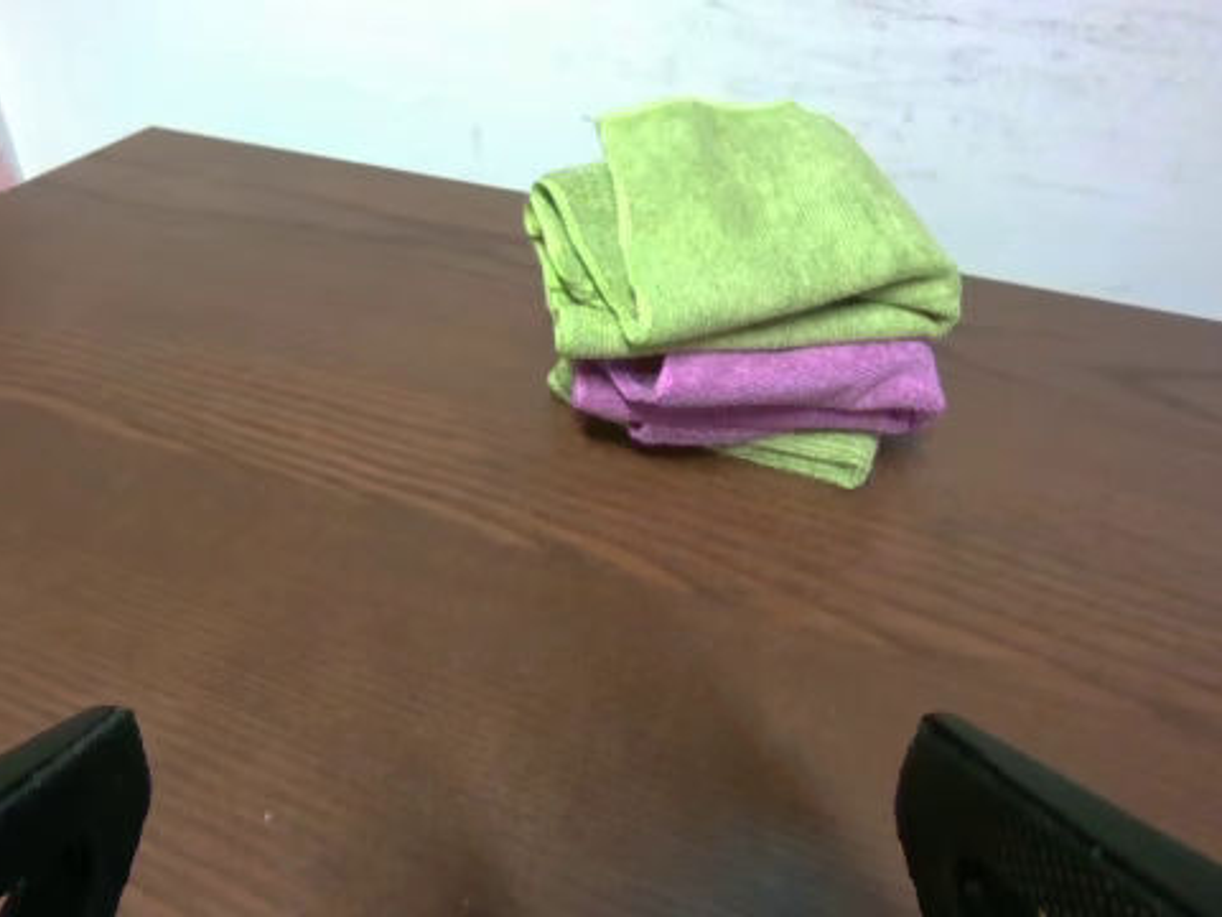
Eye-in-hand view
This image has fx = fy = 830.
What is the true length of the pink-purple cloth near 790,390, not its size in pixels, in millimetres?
148mm
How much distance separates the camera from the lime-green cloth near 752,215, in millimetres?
327mm
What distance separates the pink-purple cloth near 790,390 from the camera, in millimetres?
326mm
